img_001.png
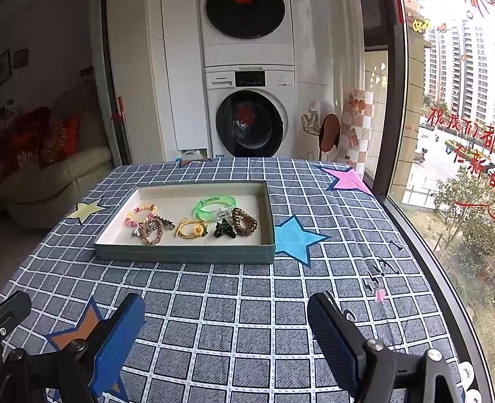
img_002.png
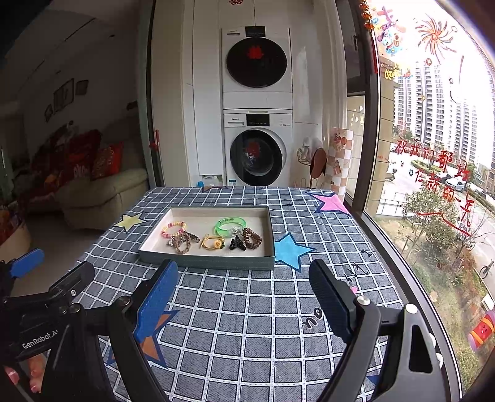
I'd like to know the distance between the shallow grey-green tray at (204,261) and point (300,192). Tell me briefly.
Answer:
Approximately 473 mm.
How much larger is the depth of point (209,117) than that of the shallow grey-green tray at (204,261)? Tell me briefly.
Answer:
About 1145 mm.
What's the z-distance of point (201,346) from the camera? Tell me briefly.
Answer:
Looks like 222 mm.
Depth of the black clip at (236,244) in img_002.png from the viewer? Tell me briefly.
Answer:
The depth is 416 mm.
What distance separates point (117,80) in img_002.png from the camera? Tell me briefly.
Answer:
It's about 1650 mm away.
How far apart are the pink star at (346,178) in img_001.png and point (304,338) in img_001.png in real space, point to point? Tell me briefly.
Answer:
About 480 mm apart.
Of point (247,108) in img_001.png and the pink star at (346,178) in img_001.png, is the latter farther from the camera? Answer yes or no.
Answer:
No.
